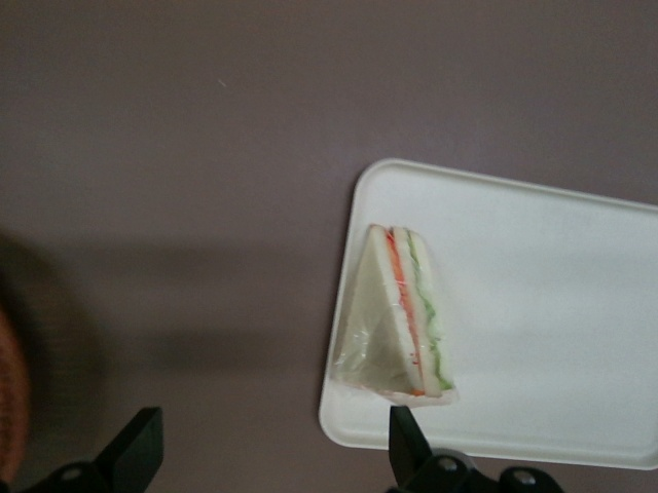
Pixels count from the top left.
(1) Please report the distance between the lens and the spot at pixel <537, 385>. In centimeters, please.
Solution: 39.3 cm
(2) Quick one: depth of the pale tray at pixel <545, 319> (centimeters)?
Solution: 38.8 cm
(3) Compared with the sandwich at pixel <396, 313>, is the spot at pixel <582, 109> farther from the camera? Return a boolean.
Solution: True
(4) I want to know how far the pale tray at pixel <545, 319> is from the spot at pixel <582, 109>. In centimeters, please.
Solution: 20.4 cm
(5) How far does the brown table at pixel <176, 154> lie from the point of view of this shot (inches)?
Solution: 13.3 in
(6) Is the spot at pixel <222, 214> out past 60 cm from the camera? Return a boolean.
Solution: False
